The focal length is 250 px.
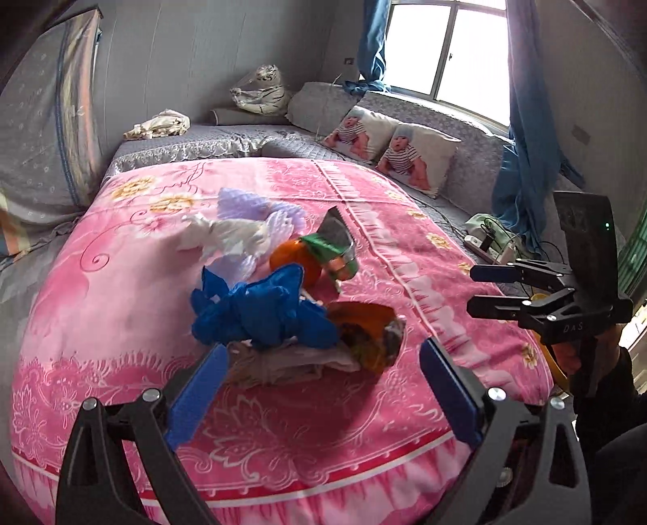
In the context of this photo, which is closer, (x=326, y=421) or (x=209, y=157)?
(x=326, y=421)

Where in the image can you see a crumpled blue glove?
(263, 311)

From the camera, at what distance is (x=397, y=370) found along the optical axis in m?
0.213

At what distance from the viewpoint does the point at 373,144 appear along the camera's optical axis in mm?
1287

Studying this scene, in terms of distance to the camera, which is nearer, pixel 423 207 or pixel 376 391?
pixel 376 391

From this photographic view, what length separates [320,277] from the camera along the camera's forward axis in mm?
290

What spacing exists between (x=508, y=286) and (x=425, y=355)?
719mm

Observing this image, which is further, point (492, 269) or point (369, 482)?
point (492, 269)

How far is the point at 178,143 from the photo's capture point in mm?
1087

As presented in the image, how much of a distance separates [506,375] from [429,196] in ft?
3.571

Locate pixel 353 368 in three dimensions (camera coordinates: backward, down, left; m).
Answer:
(-0.189, 0.075, -0.024)

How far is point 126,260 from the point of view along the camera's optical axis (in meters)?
0.243

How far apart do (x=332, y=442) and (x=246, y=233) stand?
0.613 feet

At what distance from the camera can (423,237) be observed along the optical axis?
1.342 ft

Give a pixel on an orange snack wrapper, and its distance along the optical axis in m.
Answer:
[368,335], 0.180 m

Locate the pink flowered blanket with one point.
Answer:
(121, 306)

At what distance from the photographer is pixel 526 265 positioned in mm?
205

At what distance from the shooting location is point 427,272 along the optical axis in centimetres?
33.3

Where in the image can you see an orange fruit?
(294,258)

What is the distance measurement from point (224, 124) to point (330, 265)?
2.053m

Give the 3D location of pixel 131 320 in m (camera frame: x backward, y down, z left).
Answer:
(-0.188, 0.045, 0.189)
